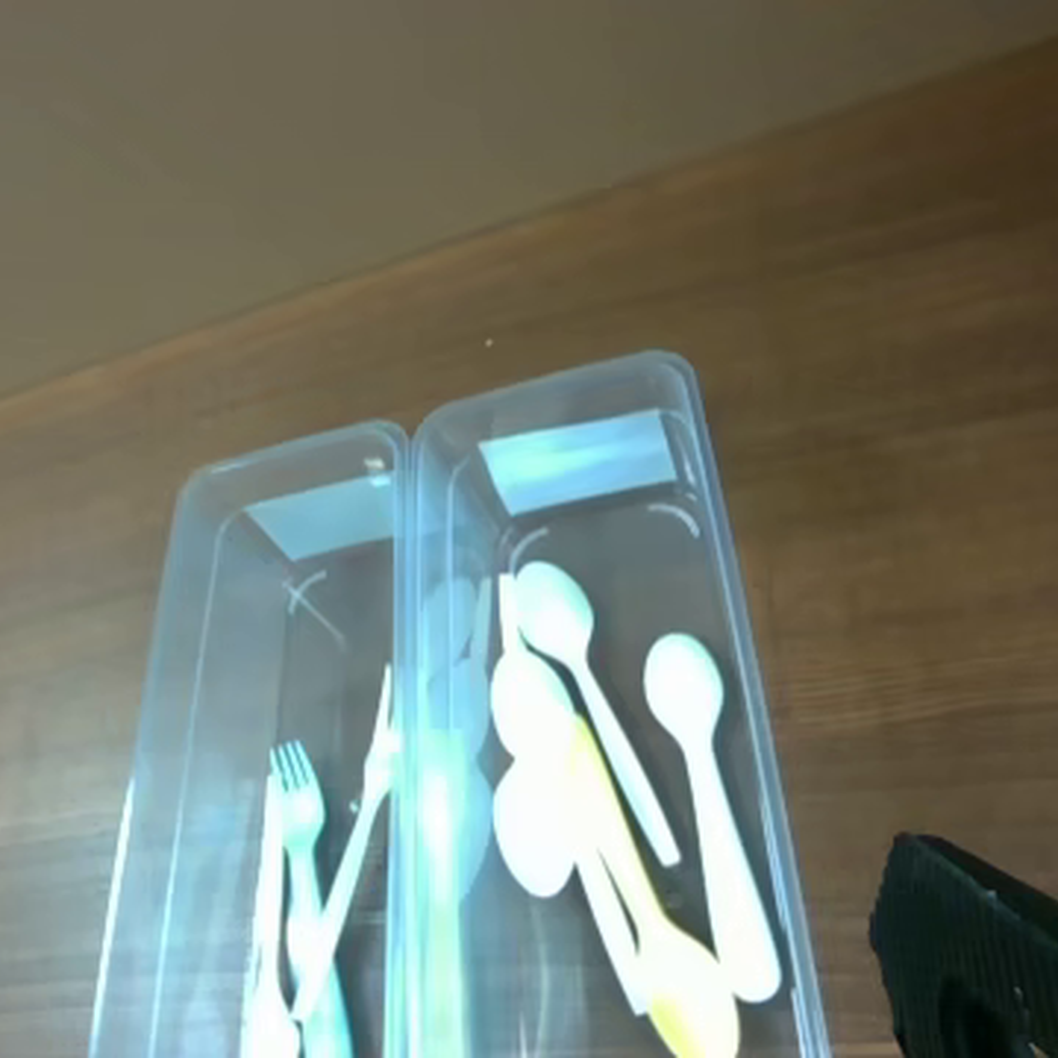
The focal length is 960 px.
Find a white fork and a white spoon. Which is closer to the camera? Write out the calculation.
White fork: at (301, 803), depth ≈ 48.3 cm
White spoon: at (680, 665), depth ≈ 43.7 cm
Comparison: 43.7 < 48.3
Closer: white spoon
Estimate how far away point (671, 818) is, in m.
0.414
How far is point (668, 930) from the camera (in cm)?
38.0
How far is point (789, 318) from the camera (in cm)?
52.6
